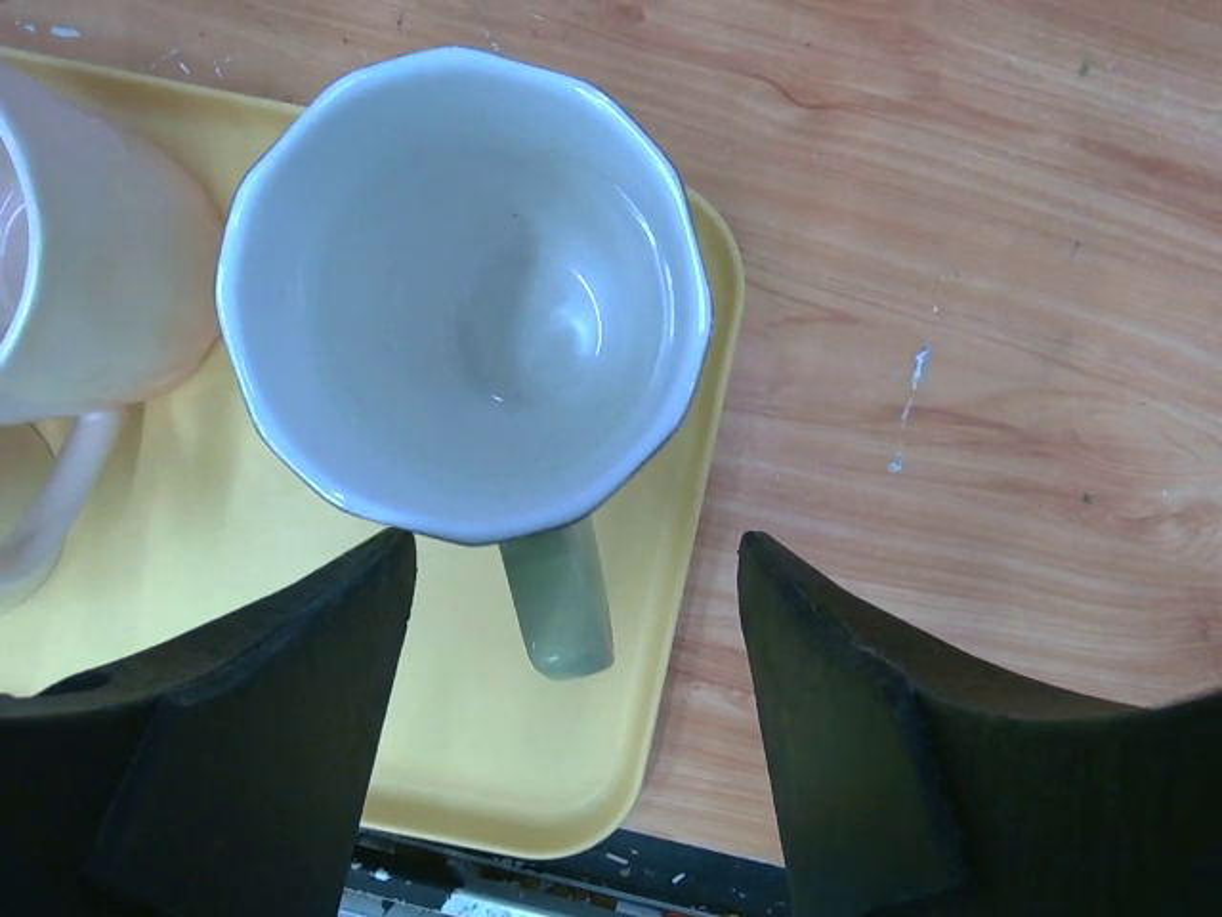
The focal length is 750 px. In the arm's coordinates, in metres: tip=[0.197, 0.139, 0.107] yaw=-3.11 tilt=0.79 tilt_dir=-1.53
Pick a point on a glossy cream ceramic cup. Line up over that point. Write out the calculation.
Glossy cream ceramic cup: pixel (464, 291)
Where the gripper would land: (573, 551)
Gap right in the picture ≈ -0.026 m
Gap up in the picture ≈ 0.055 m
Picture right, in the arm's axes = (cos(yaw), sin(yaw)) = (cos(-3.11), sin(-3.11)) = (-1.000, -0.032)
Picture up, in the arm's axes = (-sin(yaw), cos(yaw)) = (0.032, -1.000)
Move = gap right × picture right + gap up × picture up = -0.026 × (-1.000, -0.032) + 0.055 × (0.032, -1.000) = (0.028, -0.054) m
Target = tip + move = (0.197, 0.139) + (0.028, -0.054) = (0.225, 0.085) m
Length of the move = √(0.028² + (-0.054)²) = 0.061 m
Already lined up (within 0.02 m)? 0.061 ≥ 0.02, so no
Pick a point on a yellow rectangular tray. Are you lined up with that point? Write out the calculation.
Yellow rectangular tray: pixel (503, 759)
Where the gripper would land: (573, 551)
Gap right in the picture ≈ -0.029 m
Gap up in the picture ≈ -0.092 m
Picture right, in the arm's axes = (cos(yaw), sin(yaw)) = (cos(-3.11), sin(-3.11)) = (-1.000, -0.032)
Picture up, in the arm's axes = (-sin(yaw), cos(yaw)) = (0.032, -1.000)
Move = gap right × picture right + gap up × picture up = -0.029 × (-1.000, -0.032) + (-0.092) × (0.032, -1.000) = (0.026, 0.093) m
Target = tip + move = (0.197, 0.139) + (0.026, 0.093) = (0.223, 0.232) m
Length of the move = √(0.026² + 0.093²) = 0.097 m
Lined up (within 0.02 m)? 0.097 ≥ 0.02, so no
